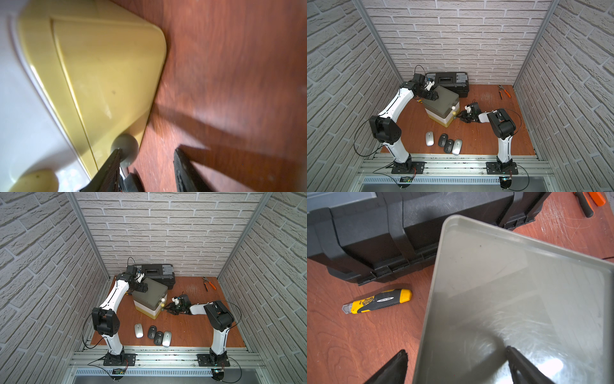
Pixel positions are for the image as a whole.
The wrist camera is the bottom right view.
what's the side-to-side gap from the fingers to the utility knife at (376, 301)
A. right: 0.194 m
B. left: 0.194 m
B
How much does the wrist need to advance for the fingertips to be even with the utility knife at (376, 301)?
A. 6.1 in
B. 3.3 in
A
